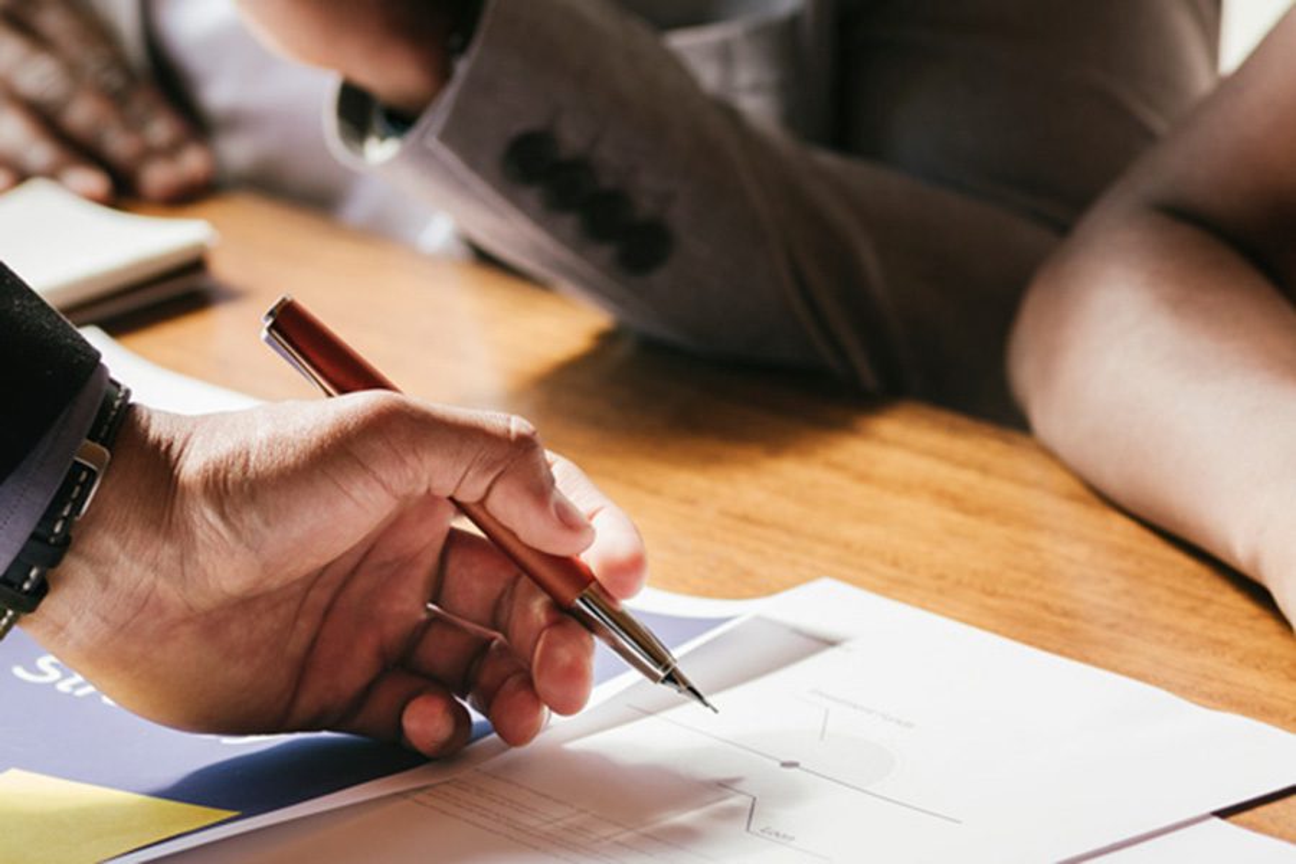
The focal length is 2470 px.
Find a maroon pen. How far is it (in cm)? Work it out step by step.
Location: (534, 563)
Edge pixels: (271, 308), (712, 706)
Apparent span = √((712 - 271)² + (706 - 308)²) = 594 px
True span ≈ 13.6 cm
Depth = focal length · true span / apparent span = 2470 · 13.6 / 594 = 56.6 cm
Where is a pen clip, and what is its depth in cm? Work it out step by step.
Location: (288, 347)
Edge pixels: (267, 313), (326, 395)
Apparent span = √((326 - 267)² + (395 - 313)²) = 101 px
True span ≈ 2.4 cm
Depth = focal length · true span / apparent span = 2470 · 2.4 / 101 = 58.7 cm
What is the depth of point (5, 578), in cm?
54.5
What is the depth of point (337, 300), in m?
0.855
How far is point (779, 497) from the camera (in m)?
0.697
